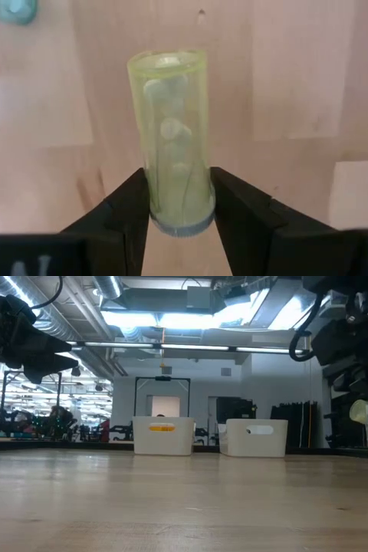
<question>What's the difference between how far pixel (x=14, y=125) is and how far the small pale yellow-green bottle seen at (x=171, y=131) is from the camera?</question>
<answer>0.066 metres</answer>
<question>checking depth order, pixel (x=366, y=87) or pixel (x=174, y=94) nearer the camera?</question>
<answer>pixel (x=174, y=94)</answer>
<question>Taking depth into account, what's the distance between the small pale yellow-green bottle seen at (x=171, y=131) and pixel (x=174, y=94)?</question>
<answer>0.012 metres</answer>
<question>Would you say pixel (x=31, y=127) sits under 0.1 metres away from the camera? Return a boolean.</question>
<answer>false</answer>
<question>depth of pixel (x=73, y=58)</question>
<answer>0.136 metres</answer>
